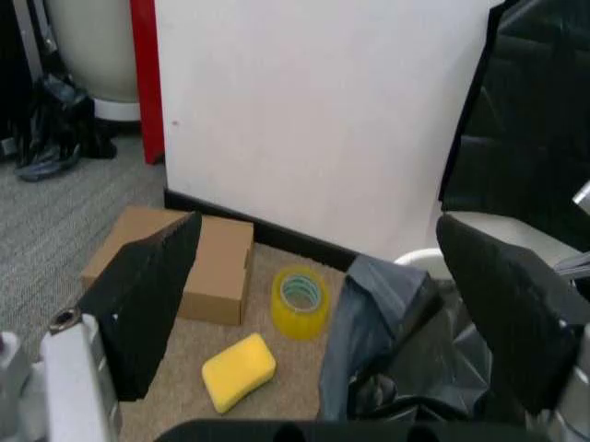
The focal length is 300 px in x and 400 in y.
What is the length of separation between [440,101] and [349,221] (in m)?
0.262

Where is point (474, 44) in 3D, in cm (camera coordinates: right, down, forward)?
(30.7, -22.9, 51.0)

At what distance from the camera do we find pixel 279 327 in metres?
0.612

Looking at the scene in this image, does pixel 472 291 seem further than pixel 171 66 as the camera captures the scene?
No

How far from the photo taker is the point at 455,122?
56.4cm

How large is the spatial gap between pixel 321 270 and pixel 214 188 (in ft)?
1.009

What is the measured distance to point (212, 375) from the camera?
1.647 ft

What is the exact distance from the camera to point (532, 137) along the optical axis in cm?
51.1

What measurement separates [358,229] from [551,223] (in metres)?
0.364

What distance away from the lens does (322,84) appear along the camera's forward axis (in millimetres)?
592

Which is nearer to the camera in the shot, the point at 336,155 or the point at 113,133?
the point at 336,155

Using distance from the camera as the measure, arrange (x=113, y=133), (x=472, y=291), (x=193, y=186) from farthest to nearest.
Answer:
(x=113, y=133), (x=193, y=186), (x=472, y=291)

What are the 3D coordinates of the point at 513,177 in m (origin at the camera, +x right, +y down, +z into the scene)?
(0.401, -0.063, 0.546)

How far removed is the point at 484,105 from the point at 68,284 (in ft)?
2.658

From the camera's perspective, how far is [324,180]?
0.672 m

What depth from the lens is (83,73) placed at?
90.5 cm

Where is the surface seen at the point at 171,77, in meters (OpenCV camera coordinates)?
(-0.276, -0.242, 0.659)

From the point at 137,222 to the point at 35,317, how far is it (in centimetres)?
21.8

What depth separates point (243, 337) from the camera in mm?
591

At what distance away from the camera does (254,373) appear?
1.696 ft

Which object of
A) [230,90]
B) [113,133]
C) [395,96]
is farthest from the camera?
[113,133]

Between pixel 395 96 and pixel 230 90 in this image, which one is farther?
pixel 230 90

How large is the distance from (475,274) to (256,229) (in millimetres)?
678
